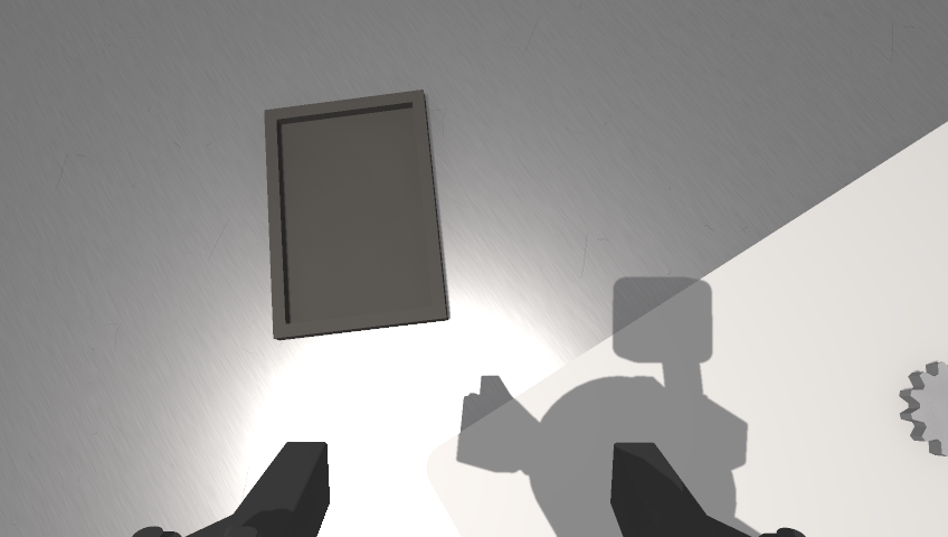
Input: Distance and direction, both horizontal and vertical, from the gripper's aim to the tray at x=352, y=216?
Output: left: 70 mm and up: 24 mm
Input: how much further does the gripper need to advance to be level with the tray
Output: approx. 244 mm
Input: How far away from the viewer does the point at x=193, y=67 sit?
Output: approx. 402 mm
